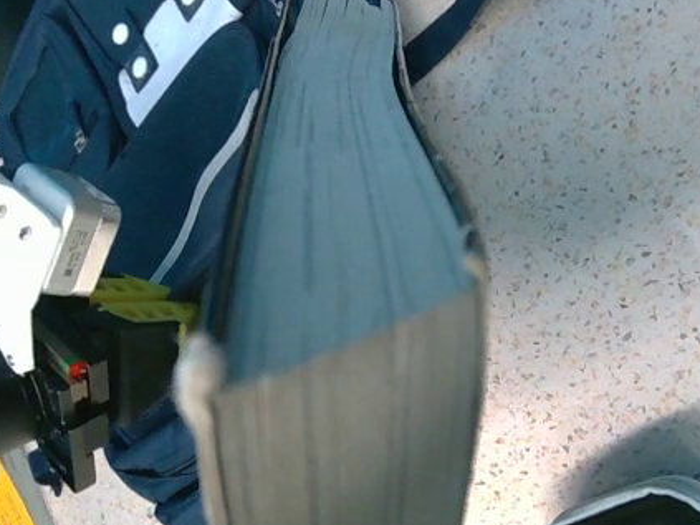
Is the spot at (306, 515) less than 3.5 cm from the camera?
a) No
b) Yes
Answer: a
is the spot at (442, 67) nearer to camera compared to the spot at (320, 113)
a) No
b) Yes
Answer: a
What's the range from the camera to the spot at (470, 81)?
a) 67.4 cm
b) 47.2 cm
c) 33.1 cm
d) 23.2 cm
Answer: c
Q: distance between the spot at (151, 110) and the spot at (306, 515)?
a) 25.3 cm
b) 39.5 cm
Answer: b
